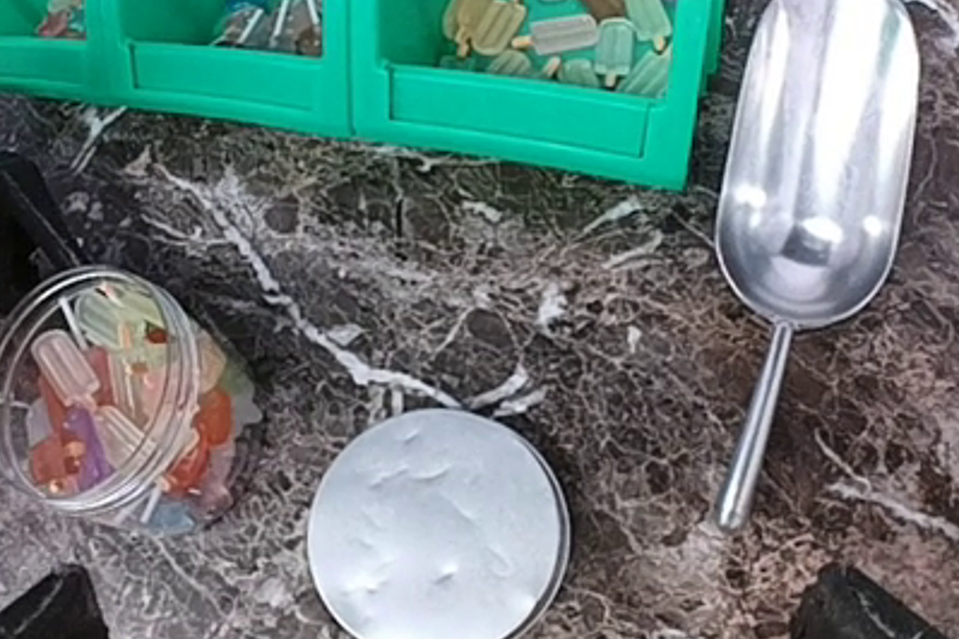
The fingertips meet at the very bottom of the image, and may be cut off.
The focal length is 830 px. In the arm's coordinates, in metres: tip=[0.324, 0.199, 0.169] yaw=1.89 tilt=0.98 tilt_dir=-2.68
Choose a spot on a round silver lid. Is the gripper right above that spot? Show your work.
Round silver lid: pixel (436, 539)
Going straight down, the gripper lands at: (561, 630)
Error right in the image: about -0.037 m
Error up in the image: about 0.029 m
Image right, in the arm's axes = (cos(yaw), sin(yaw)) = (cos(1.89), sin(1.89)) = (-0.314, 0.949)
Image up, in the arm's axes = (-sin(yaw), cos(yaw)) = (-0.949, -0.314)
Move = error right * image right + error up * image up = -0.037 * (-0.314, 0.949) + 0.029 * (-0.949, -0.314) = (-0.016, -0.044) m
Target = tip + move = (0.324, 0.199) + (-0.016, -0.044) = (0.308, 0.155) m
Distance to move = sqrt((-0.016)^2 + (-0.044)^2) = 0.047 m
Lined up (within 0.02 m)? 0.047 >= 0.02, so no
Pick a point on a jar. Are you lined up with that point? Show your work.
Jar: pixel (121, 414)
Going straight down, the gripper lands at: (561, 630)
Error right in the image: about -0.132 m
Error up in the image: about 0.063 m
Image right, in the arm's axes = (cos(yaw), sin(yaw)) = (cos(1.89), sin(1.89)) = (-0.314, 0.949)
Image up, in the arm's axes = (-sin(yaw), cos(yaw)) = (-0.949, -0.314)
Move = error right * image right + error up * image up = -0.132 * (-0.314, 0.949) + 0.063 * (-0.949, -0.314) = (-0.018, -0.145) m
Target = tip + move = (0.324, 0.199) + (-0.018, -0.145) = (0.306, 0.054) m
Distance to move = sqrt((-0.018)^2 + (-0.145)^2) = 0.146 m
Lined up (within 0.02 m)? 0.146 >= 0.02, so no
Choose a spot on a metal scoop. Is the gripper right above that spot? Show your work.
Metal scoop: pixel (811, 210)
Going straight down, the gripper lands at: (561, 630)
Error right in the image: about 0.086 m
Error up in the image: about 0.115 m
Image right, in the arm's axes = (cos(yaw), sin(yaw)) = (cos(1.89), sin(1.89)) = (-0.314, 0.949)
Image up, in the arm's axes = (-sin(yaw), cos(yaw)) = (-0.949, -0.314)
Move = error right * image right + error up * image up = 0.086 * (-0.314, 0.949) + 0.115 * (-0.949, -0.314) = (-0.136, 0.046) m
Target = tip + move = (0.324, 0.199) + (-0.136, 0.046) = (0.188, 0.245) m
Distance to move = sqrt((-0.136)^2 + 0.046^2) = 0.144 m
Lined up (within 0.02 m)? 0.144 >= 0.02, so no
